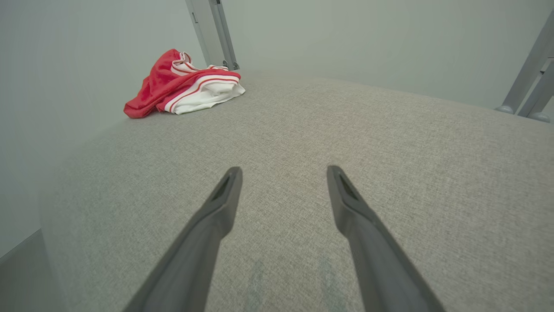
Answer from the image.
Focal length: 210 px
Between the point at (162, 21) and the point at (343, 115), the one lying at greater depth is the point at (162, 21).
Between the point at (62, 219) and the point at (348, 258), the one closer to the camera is the point at (348, 258).
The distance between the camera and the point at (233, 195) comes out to 91 mm.
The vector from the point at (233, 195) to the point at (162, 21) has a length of 881 mm.
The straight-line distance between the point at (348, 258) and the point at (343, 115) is 193 mm.
